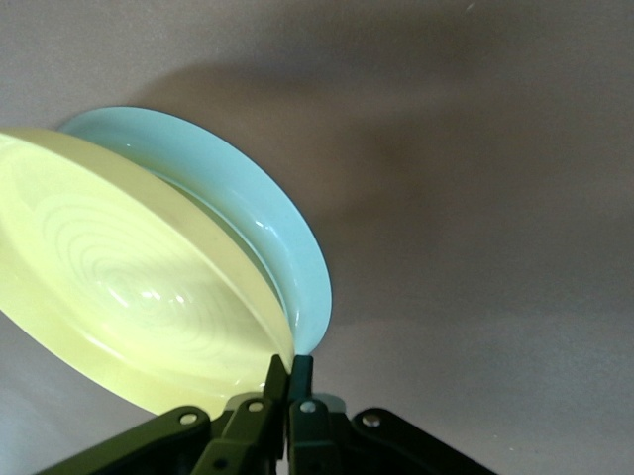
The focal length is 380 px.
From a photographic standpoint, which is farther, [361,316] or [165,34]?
[361,316]

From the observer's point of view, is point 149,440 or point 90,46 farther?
point 90,46

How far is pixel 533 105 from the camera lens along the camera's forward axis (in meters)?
0.121

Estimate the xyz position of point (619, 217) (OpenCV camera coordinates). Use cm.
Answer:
(10.4, -0.8, 13.1)

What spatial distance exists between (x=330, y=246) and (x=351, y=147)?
0.163 feet

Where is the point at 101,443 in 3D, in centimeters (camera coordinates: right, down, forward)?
(-5.7, 5.4, 9.9)

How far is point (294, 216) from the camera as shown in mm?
172

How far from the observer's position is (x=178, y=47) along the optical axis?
14.7cm

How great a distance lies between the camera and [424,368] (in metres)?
0.205

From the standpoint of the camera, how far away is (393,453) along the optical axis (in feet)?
0.314

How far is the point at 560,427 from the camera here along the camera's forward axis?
7.80 inches

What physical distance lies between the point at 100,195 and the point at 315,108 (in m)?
0.086

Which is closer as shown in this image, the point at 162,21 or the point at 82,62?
the point at 162,21

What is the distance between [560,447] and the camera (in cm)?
20.7

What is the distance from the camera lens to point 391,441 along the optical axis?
10.0 centimetres

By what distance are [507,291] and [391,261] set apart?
0.164 feet

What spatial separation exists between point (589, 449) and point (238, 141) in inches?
9.33

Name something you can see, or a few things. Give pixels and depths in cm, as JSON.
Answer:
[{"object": "green plate", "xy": [272, 223], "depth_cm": 17.0}, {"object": "yellow plate", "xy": [130, 297], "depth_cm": 18.1}]
